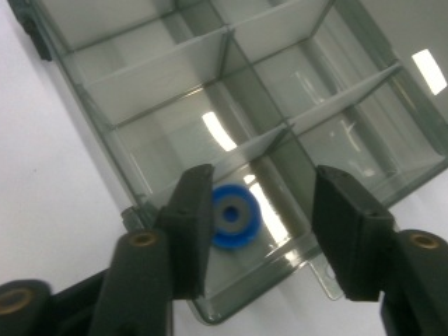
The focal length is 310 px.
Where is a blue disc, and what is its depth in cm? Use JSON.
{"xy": [235, 206], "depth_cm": 13.6}
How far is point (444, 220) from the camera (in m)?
0.168
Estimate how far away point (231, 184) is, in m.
0.139
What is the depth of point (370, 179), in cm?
16.6
